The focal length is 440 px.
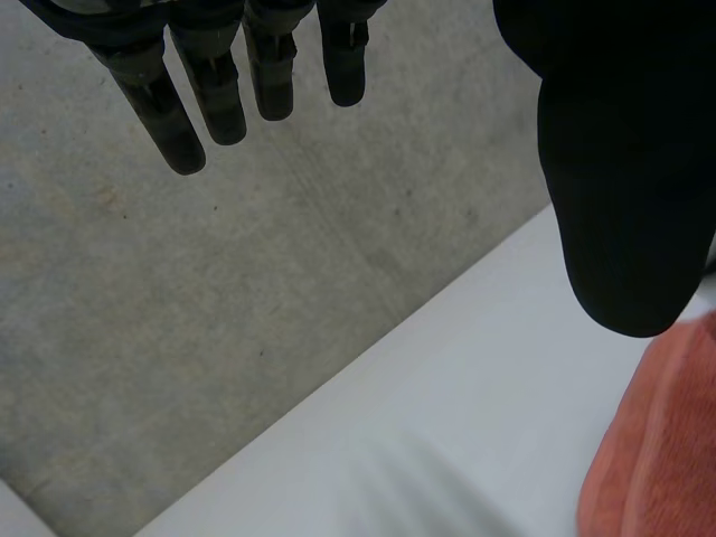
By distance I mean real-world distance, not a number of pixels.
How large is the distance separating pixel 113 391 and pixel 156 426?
0.258 feet

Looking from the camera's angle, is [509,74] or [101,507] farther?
[509,74]

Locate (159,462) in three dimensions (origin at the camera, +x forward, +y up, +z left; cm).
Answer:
(63.4, -27.7, 29.0)

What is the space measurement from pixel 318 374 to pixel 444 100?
0.507m

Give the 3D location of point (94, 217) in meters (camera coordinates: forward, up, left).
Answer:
(0.603, 0.076, 0.366)

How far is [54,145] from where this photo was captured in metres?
0.587

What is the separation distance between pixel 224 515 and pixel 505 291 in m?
0.449

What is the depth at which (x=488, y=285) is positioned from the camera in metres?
0.647

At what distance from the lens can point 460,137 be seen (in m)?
0.761

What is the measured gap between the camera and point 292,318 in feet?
2.245

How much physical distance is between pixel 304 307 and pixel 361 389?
0.167 meters

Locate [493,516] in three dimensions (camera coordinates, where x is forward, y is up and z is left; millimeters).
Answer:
(294, -165, -91)

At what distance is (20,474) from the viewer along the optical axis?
1.922 ft

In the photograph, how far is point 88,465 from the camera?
23.93 inches

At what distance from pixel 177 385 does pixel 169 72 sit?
1.484ft

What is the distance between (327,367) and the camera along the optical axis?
70.2cm

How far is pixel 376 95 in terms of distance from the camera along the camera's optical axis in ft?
2.347

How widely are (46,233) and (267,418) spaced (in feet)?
1.332

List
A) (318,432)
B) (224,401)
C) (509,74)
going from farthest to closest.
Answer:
(509,74) → (224,401) → (318,432)

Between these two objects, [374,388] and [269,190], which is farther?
[269,190]

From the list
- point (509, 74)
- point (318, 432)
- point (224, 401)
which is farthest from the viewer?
point (509, 74)

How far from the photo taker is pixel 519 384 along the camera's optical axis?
1.316 ft

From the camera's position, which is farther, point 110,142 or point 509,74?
point 509,74
